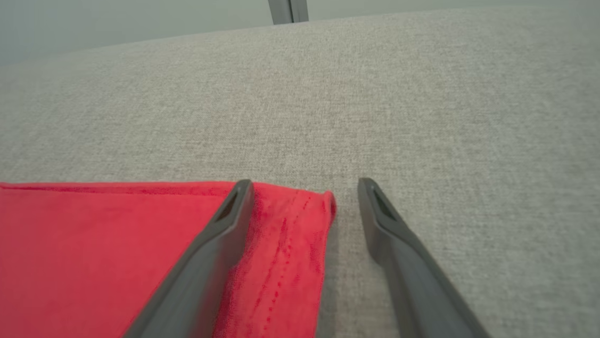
which one is more distant the surface at (331, 331) or the surface at (537, 169)
=> the surface at (537, 169)
What's farther from the viewpoint: the surface at (125, 159) or the surface at (542, 254)?
=> the surface at (125, 159)
Please report the distance between the lens and the surface at (496, 292). A rough figure will do.
=> about 8 centimetres
Let me know the depth of the surface at (344, 209). A rough figure will do.
=> about 11 centimetres
How far off is the surface at (227, 137) from whoever took this picture? A rough figure will do.
=> about 14 centimetres
how far apart the surface at (537, 169) and the surface at (331, 331)
A rough figure will do.
=> about 11 centimetres
Quick check: how far is the surface at (344, 209) from the surface at (227, 137)? A rough figure will do.
=> about 8 centimetres
